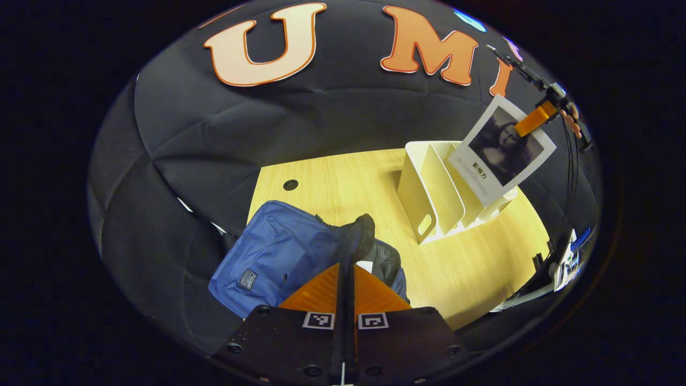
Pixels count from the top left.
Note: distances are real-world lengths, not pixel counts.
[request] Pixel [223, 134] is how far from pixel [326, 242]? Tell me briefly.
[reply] About 49.7 centimeters.
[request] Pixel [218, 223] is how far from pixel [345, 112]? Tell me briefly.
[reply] About 81.5 centimeters.
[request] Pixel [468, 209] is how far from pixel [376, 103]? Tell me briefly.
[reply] About 45.8 centimeters.
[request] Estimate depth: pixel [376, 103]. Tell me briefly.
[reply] Around 45.7 centimeters.
